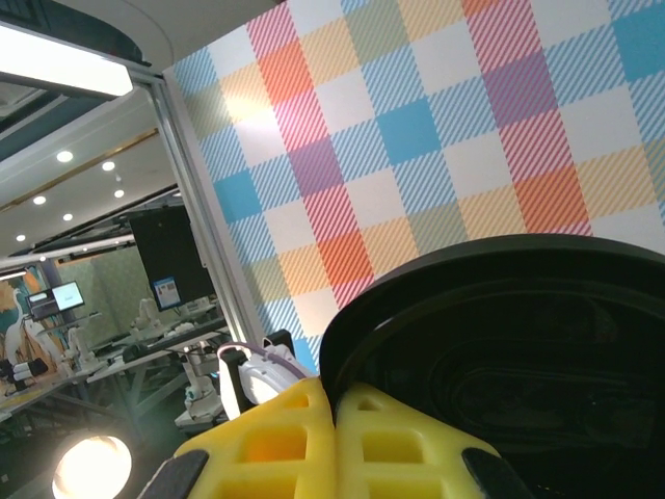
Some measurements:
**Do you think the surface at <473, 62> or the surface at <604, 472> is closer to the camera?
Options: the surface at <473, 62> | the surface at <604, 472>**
the surface at <604, 472>

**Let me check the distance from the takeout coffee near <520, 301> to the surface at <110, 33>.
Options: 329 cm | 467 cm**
329 cm

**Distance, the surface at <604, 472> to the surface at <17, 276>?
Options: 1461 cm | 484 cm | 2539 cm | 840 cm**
484 cm

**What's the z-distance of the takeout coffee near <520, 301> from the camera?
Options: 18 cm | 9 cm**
9 cm

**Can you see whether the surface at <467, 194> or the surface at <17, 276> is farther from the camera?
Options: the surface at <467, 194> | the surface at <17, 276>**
the surface at <17, 276>

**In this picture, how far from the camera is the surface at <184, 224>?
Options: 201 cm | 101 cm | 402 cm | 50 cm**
101 cm

